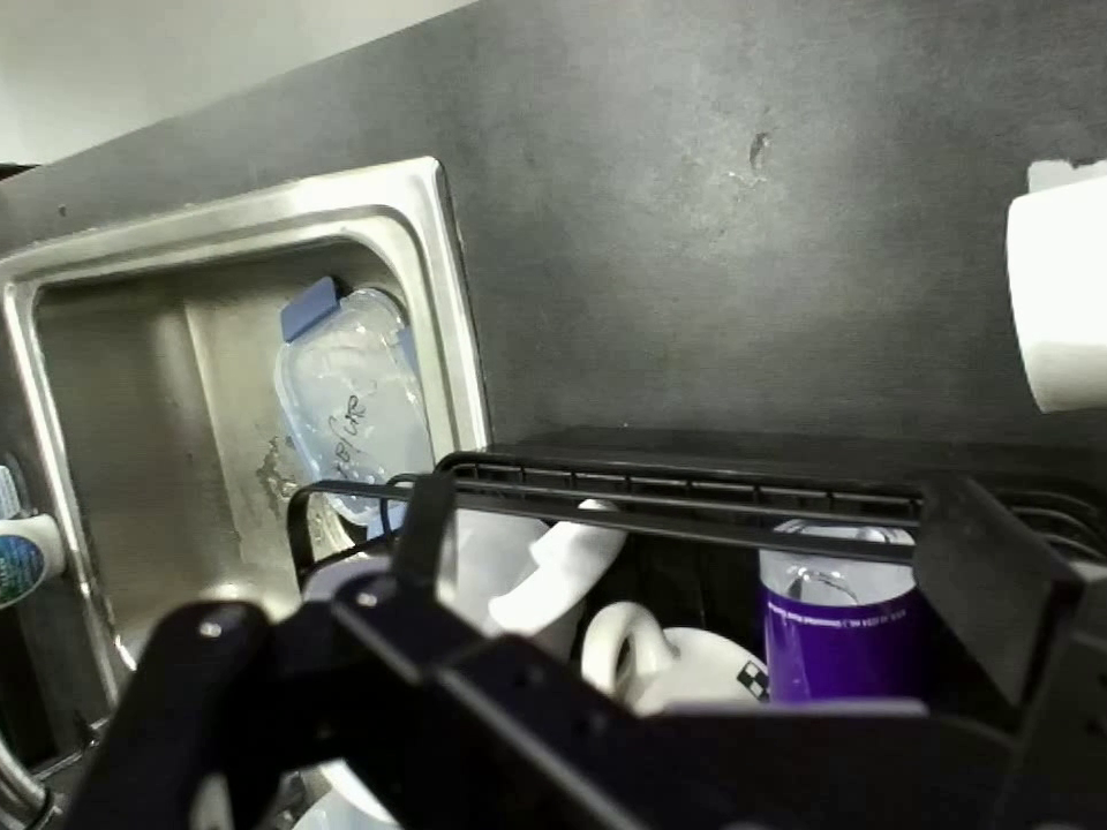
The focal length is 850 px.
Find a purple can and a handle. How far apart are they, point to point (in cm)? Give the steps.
Purple can: at (843, 603), depth ≈ 25.5 cm
Handle: at (623, 626), depth ≈ 31.8 cm
Gap across the image ≈ 6.4 cm
Depth gap = 31.8 - 25.5 = 6.3 cm
Distance = √(gap across the image² + depth gap²) = √(6.4² + 6.3²) = 9.0 cm
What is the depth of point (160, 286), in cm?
78.4
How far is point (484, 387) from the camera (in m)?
0.450
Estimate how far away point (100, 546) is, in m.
0.781
